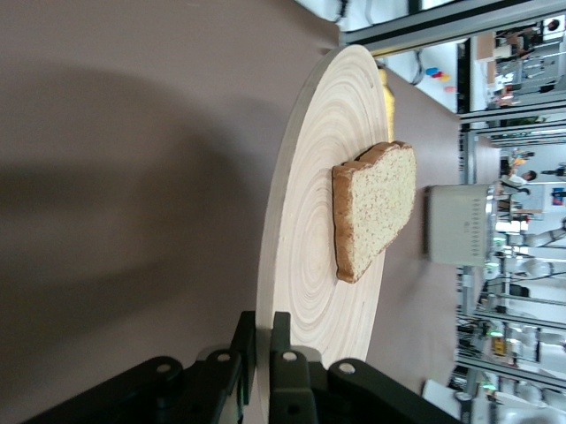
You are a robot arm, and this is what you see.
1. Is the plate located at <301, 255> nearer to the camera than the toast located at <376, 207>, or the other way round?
The plate.
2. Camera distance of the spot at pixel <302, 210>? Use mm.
226 mm.
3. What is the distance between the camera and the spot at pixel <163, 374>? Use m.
0.106 m.
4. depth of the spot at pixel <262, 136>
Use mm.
398 mm.
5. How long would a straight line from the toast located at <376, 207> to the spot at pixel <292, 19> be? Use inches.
11.3 in.
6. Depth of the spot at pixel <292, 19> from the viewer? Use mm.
442 mm.
